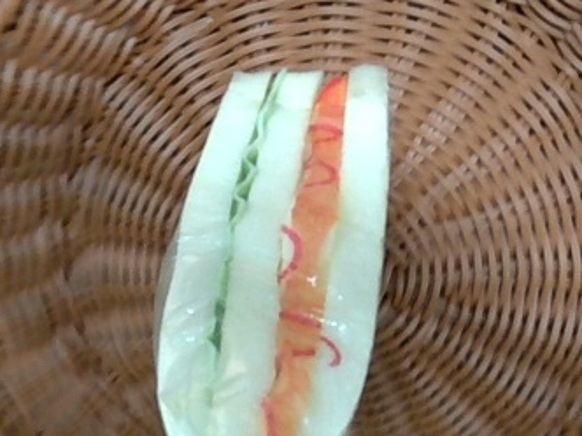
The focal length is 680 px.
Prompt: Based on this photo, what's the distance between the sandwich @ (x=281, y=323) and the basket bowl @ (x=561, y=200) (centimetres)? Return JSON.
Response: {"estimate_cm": 12.9}

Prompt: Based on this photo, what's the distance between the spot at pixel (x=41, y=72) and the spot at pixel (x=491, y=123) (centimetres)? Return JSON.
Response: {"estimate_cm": 15.8}

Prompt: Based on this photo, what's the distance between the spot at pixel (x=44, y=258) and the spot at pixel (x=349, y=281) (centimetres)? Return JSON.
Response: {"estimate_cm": 14.9}

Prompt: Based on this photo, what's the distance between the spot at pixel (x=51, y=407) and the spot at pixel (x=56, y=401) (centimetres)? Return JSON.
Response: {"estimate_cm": 0.3}

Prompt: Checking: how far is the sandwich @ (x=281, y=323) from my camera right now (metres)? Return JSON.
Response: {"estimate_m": 0.163}

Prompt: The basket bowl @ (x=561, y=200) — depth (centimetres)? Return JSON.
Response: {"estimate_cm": 24.1}

